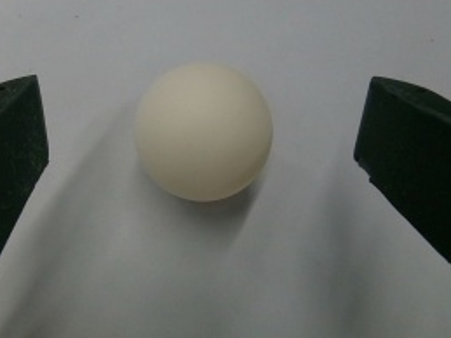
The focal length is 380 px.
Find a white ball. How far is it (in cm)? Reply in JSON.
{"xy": [204, 121], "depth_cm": 9.4}
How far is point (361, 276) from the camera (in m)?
0.12
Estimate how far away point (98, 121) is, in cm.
13.2
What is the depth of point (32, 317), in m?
0.10
